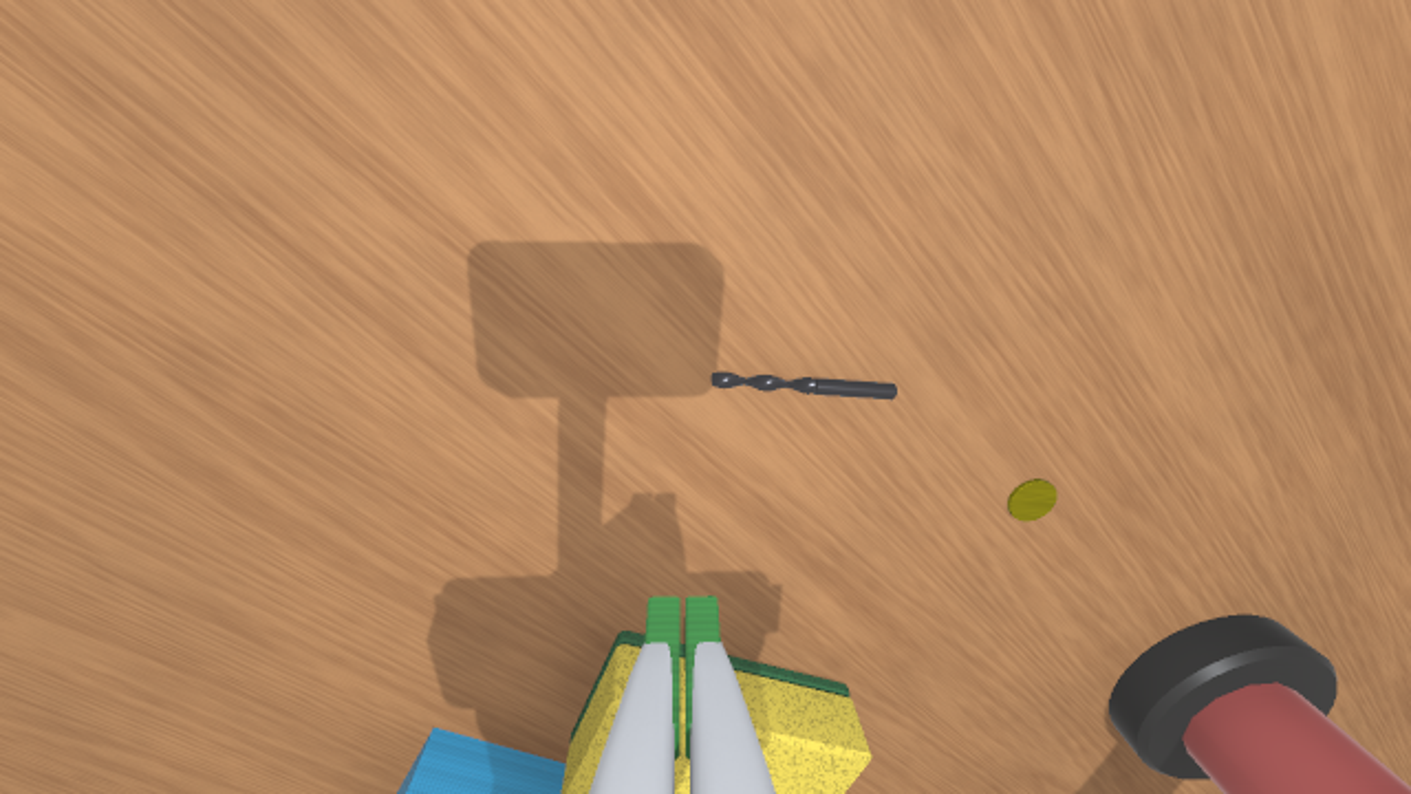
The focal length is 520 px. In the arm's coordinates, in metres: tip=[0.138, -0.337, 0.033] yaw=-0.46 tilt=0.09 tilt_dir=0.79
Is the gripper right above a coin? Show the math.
Coin: at (1032, 499)
Spot straight below the gripper: (677, 445)
Gap right in the picture ~ 0.137 m
Gap up in the picture ~ -0.025 m
Picture right, in the arm's axes = (cos(yaw), sin(yaw)) = (cos(-0.46), sin(-0.46)) = (0.896, -0.444)
Picture up, in the arm's axes = (-sin(yaw), cos(yaw)) = (0.444, 0.896)
Move = gap right * picture right + gap up * picture up = 0.137 * (0.896, -0.444) + (-0.025) * (0.444, 0.896) = (0.112, -0.083) m
Target = tip + move = (0.138, -0.337) + (0.112, -0.083) = (0.250, -0.420) m
Distance to move = sqrt(0.112**2 + (-0.083)**2) = 0.139 m
Lined up (within 0.02 m)? 0.139 >= 0.02, so no
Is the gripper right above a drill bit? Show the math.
Drill bit: at (810, 384)
Spot straight below the gripper: (677, 445)
Gap right in the picture ~ 0.044 m
Gap up in the picture ~ 0.024 m
Picture right, in the arm's axes = (cos(yaw), sin(yaw)) = (cos(-0.46), sin(-0.46)) = (0.896, -0.444)
Picture up, in the arm's axes = (-sin(yaw), cos(yaw)) = (0.444, 0.896)
Move = gap right * picture right + gap up * picture up = 0.044 * (0.896, -0.444) + 0.024 * (0.444, 0.896) = (0.050, 0.002) m
Target = tip + move = (0.138, -0.337) + (0.050, 0.002) = (0.188, -0.335) m
Distance to move = sqrt(0.050**2 + 0.002**2) = 0.050 m
Lined up (within 0.02 m)? 0.050 >= 0.02, so no
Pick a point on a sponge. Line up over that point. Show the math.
Sponge: at (781, 713)
Spot straight below the gripper: (677, 445)
Gap right in the picture ~ 0.041 m
Gap up in the picture ~ -0.110 m
Picture right, in the arm's axes = (cos(yaw), sin(yaw)) = (cos(-0.46), sin(-0.46)) = (0.896, -0.444)
Picture up, in the arm's axes = (-sin(yaw), cos(yaw)) = (0.444, 0.896)
Move = gap right * picture right + gap up * picture up = 0.041 * (0.896, -0.444) + (-0.110) * (0.444, 0.896) = (-0.012, -0.117) m
Target = tip + move = (0.138, -0.337) + (-0.012, -0.117) = (0.126, -0.454) m
Distance to move = sqrt((-0.012)**2 + (-0.117)**2) = 0.118 m
Lined up already (within 0.02 m)? 0.118 >= 0.02, so no
